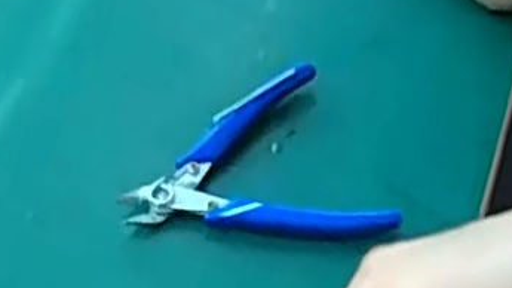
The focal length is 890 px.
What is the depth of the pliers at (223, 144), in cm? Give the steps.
Edges: (126, 215), (401, 213)
True size across the view ≈ 13.2 cm
Size in the image = √((401 - 126)² + (215 - 213)²) = 275 px
Distance from the camera = focal length · true size / size in the image = 890 · 13.2 / 275 = 42.7 cm
